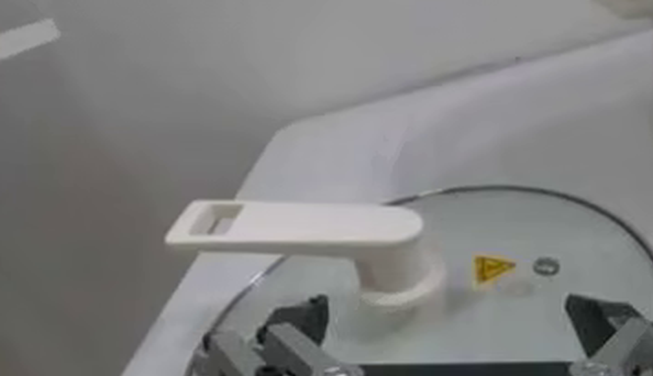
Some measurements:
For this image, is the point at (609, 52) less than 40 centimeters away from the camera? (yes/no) No.
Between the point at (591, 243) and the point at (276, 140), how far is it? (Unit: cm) 46.1 centimeters.
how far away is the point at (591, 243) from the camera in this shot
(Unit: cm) 36.2 centimeters.
